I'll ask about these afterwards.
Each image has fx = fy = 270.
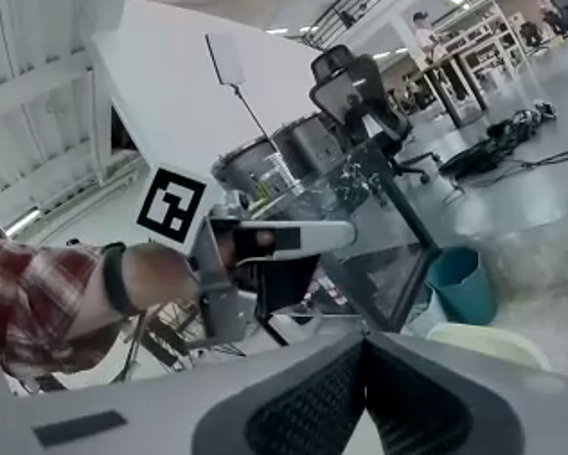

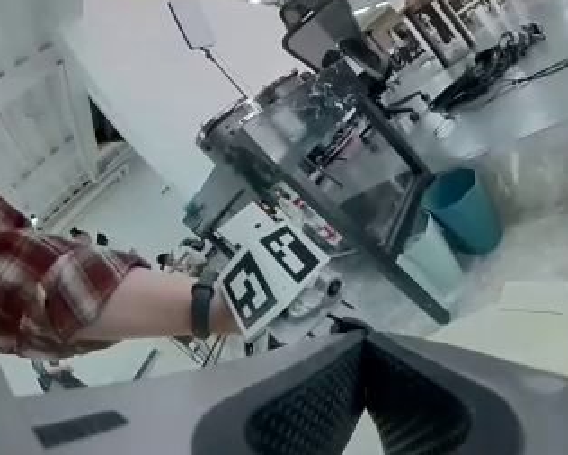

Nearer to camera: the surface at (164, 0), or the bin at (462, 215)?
the bin at (462, 215)

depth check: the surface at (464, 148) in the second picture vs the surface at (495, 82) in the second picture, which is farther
the surface at (495, 82) in the second picture

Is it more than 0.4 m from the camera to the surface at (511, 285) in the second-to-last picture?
yes

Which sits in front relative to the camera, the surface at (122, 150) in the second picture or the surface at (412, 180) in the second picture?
the surface at (412, 180) in the second picture

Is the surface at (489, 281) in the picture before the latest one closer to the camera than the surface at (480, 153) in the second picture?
no

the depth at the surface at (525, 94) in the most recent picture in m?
0.743 m

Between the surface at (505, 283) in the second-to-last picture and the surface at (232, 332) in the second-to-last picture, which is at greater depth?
the surface at (505, 283) in the second-to-last picture

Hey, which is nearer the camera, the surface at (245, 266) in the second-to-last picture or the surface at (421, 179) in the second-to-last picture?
the surface at (245, 266) in the second-to-last picture

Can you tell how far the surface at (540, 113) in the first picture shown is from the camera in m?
1.173 m

